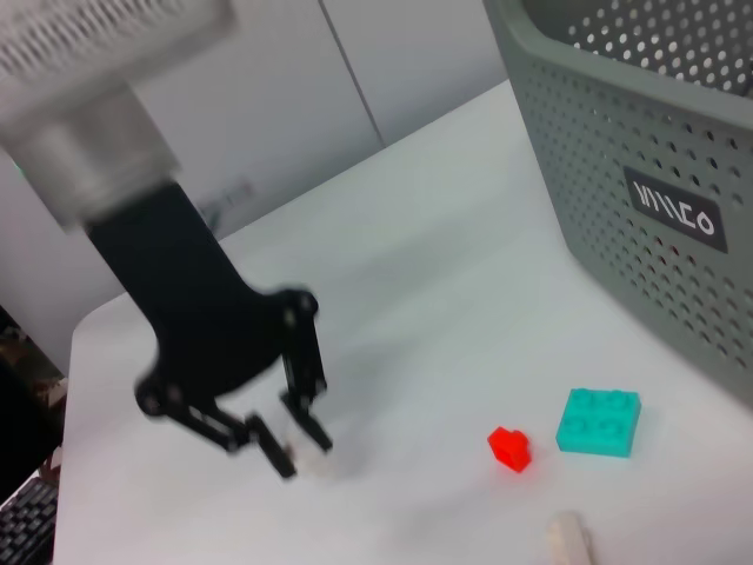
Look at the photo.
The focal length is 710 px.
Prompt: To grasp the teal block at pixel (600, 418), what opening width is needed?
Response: 3.2 cm

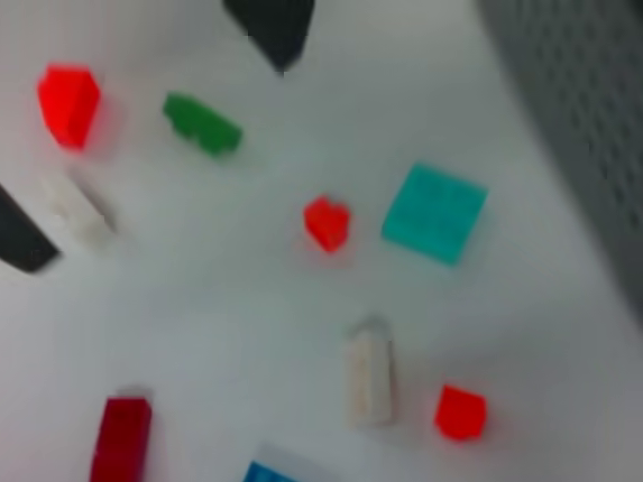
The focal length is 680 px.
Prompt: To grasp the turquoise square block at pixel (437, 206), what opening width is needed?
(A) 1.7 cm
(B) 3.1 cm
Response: (B)

